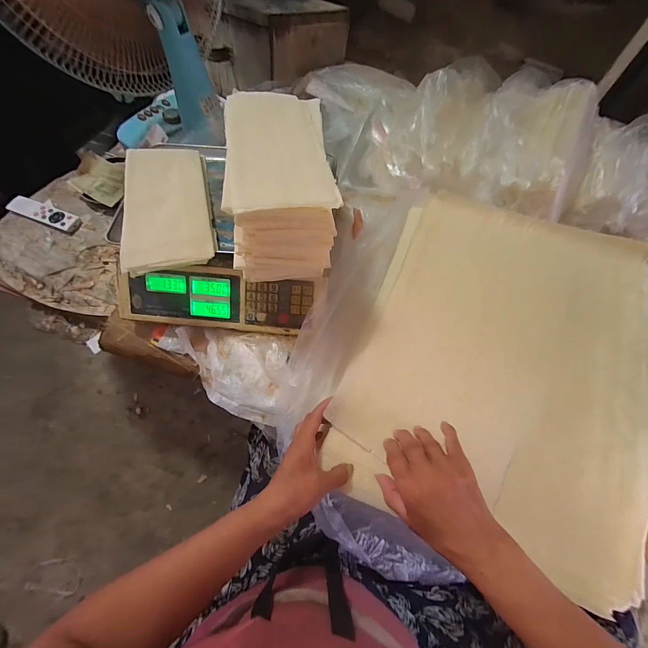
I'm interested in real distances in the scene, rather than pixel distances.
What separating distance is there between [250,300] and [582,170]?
67.0 cm

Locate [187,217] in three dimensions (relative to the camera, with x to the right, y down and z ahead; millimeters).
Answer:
(-200, -156, 458)

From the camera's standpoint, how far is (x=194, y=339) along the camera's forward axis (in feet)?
1.69

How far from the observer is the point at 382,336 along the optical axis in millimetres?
450

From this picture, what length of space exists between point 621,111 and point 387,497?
1188 mm

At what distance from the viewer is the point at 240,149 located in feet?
1.24

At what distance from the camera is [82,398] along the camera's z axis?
910 millimetres

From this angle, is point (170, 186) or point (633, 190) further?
point (633, 190)

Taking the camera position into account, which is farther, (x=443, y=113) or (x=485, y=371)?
(x=443, y=113)

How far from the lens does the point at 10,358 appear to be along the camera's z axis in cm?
94.9

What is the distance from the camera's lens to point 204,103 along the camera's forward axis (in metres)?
0.60

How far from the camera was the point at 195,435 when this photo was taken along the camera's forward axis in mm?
897

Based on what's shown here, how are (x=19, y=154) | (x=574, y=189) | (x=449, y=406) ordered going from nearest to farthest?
1. (x=449, y=406)
2. (x=574, y=189)
3. (x=19, y=154)

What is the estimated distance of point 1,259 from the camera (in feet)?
1.92

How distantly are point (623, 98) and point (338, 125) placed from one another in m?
0.81

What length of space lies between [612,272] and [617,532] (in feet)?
1.20

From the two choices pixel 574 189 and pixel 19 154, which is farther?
pixel 19 154

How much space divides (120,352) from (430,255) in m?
0.56

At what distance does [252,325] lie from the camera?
498 mm

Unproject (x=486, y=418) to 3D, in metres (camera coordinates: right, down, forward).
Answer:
(0.215, 0.125, 0.412)

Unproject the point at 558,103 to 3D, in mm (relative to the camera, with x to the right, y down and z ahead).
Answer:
(430, -404, 570)

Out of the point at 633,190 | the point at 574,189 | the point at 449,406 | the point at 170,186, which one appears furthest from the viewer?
the point at 574,189

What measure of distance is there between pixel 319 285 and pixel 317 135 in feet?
0.67
